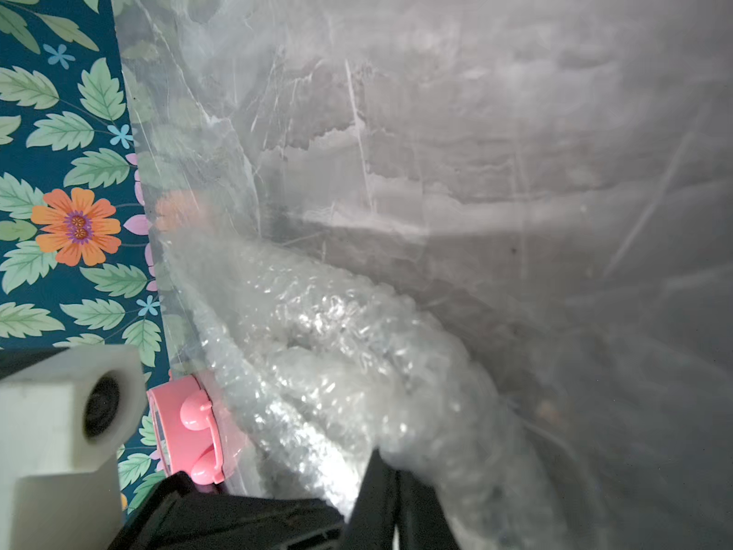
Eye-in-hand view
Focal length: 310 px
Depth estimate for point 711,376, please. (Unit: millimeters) 54 millimeters
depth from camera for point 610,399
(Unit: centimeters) 6.6 centimeters
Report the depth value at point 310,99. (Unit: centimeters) 12.6 centimeters
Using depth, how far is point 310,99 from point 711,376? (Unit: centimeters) 14.0 centimeters
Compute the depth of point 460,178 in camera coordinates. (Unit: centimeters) 8.3 centimeters
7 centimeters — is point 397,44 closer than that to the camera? nope
